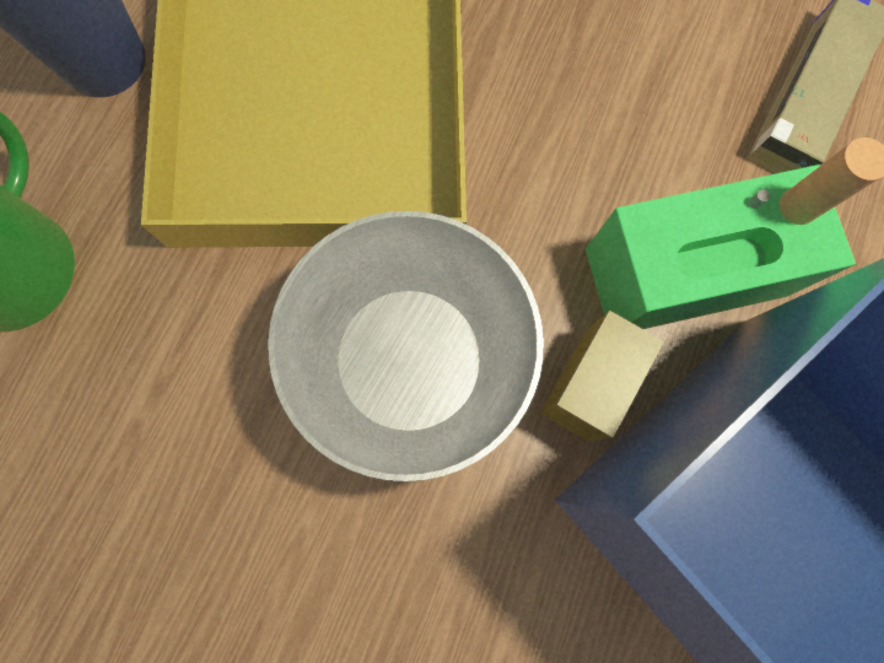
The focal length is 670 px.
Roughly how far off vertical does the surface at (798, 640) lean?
90°

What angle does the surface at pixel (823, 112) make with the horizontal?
0°

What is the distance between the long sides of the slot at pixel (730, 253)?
2 centimetres

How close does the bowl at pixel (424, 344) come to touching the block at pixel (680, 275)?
5 centimetres

